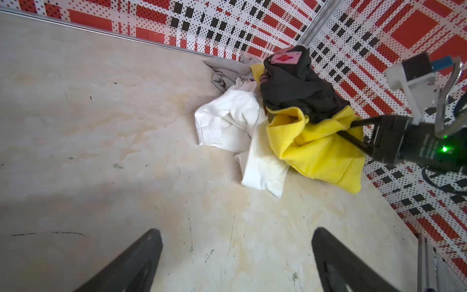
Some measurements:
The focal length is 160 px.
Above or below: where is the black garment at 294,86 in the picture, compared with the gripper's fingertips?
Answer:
In the picture, the black garment at 294,86 is above the gripper's fingertips.
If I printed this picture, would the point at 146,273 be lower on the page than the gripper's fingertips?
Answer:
Yes.
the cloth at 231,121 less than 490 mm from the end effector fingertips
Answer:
yes
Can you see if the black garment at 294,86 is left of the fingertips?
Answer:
no
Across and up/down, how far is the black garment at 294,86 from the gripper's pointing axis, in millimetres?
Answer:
In the gripper frame, pointing the fingers straight at the black garment at 294,86 calls for a shift of 105 mm to the right and 43 mm up.
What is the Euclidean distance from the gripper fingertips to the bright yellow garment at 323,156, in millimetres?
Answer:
274 mm, roughly.
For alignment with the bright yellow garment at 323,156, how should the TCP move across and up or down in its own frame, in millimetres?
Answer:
You'd move 168 mm to the right and 70 mm down.
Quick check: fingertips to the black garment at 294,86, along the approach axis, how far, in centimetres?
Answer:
About 23.6 cm, forward only.
